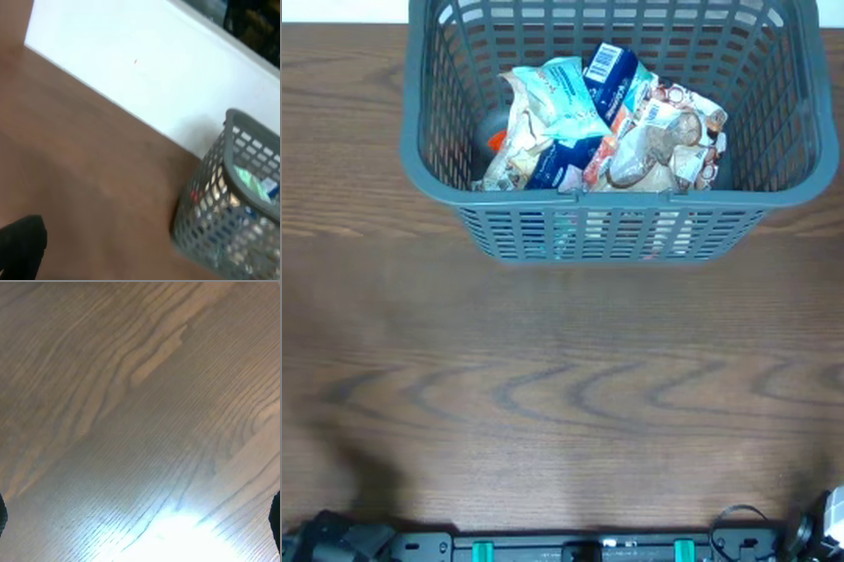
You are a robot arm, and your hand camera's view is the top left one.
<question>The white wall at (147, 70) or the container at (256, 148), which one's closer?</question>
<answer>Looks like the container.</answer>
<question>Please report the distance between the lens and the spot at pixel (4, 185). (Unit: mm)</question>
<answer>It's 521 millimeters away.</answer>
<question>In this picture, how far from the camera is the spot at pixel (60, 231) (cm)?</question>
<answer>Close to 50.4 centimeters.</answer>
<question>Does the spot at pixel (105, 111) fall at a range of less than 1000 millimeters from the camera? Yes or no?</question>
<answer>Yes</answer>
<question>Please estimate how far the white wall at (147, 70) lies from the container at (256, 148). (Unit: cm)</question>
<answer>Approximately 39.5 centimeters.</answer>
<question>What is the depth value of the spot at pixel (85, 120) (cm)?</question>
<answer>I'd estimate 75.9 centimeters.</answer>
